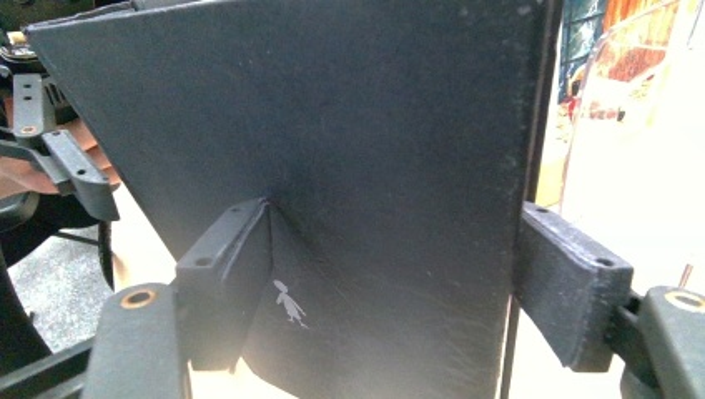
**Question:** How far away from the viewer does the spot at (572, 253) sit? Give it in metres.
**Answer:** 0.07 meters

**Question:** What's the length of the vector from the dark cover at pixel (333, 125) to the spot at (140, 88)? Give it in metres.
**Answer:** 0.06 meters

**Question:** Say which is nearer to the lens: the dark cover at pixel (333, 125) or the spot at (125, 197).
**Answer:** The dark cover at pixel (333, 125)

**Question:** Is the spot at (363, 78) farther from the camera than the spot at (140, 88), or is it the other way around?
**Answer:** The spot at (140, 88)

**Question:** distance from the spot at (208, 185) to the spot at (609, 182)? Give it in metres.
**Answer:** 0.33 meters

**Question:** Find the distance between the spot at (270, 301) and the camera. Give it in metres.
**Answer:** 0.15 meters

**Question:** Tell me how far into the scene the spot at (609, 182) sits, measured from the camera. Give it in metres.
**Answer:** 0.31 meters

